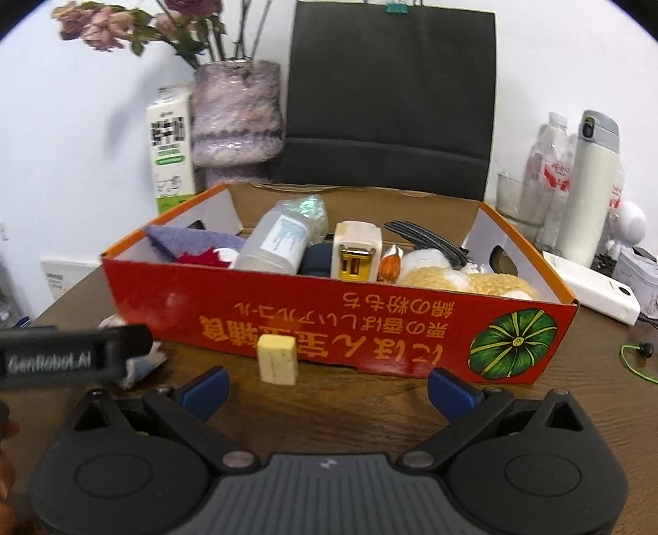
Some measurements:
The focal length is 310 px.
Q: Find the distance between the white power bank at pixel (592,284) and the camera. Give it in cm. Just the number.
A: 26.0
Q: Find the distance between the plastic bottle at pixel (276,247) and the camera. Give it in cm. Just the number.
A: 20.1
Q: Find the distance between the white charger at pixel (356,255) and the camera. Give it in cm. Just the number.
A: 20.9
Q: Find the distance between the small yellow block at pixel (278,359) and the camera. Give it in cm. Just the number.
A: 17.4
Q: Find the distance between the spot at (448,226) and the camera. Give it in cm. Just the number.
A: 35.3
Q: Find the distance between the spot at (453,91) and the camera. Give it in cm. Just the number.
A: 27.5
